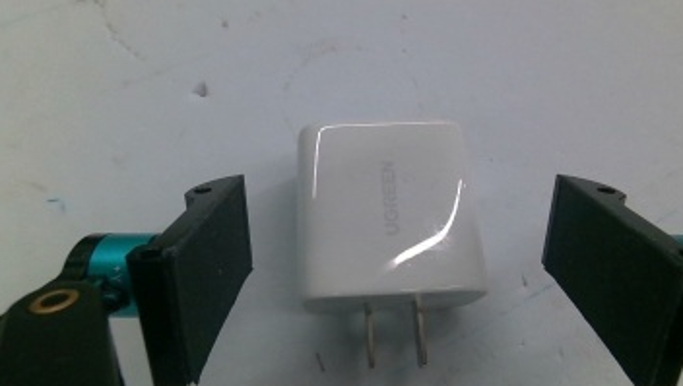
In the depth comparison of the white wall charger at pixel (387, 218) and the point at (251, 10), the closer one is the white wall charger at pixel (387, 218).
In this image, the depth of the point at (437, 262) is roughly 0.099 m.
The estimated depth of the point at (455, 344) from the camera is 0.118 m.
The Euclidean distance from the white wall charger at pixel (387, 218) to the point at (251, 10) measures 0.116 m.
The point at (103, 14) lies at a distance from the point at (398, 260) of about 0.156 m.
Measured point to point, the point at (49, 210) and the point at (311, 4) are 0.121 m apart.
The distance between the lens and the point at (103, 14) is 0.171 m.
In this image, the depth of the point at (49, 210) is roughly 0.136 m.
